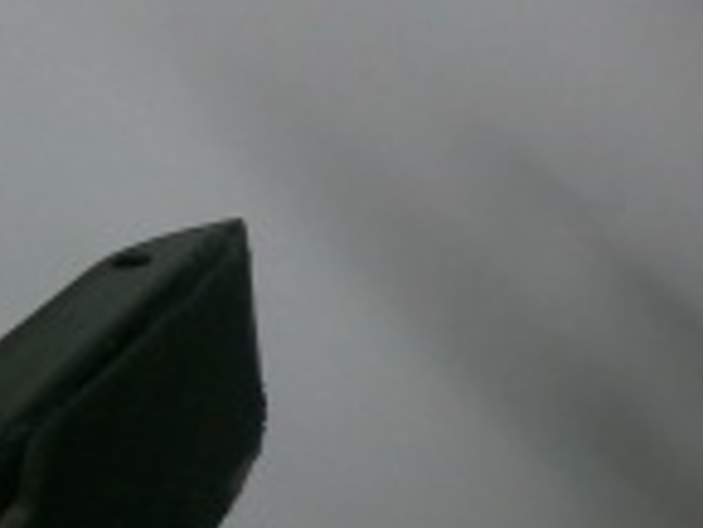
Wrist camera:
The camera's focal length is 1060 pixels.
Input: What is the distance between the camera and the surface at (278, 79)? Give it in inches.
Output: ~6.5 inches
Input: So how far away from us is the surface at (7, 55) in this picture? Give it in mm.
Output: ~174 millimeters
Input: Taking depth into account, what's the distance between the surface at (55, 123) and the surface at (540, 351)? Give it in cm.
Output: ~8.1 centimeters
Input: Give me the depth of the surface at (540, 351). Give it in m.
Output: ~0.155 meters
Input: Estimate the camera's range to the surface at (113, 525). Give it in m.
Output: ~0.073 meters
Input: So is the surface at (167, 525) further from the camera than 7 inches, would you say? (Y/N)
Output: N
